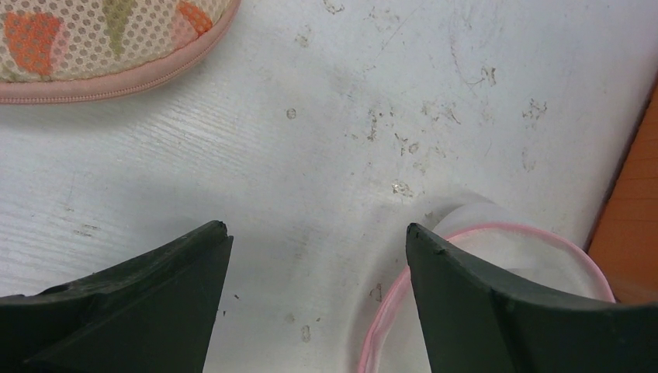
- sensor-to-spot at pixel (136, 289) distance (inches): 3.1
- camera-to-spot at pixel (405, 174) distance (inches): 10.0
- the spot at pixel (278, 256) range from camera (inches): 8.4
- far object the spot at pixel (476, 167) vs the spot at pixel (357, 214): spot at pixel (476, 167)
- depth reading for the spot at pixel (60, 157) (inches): 6.3
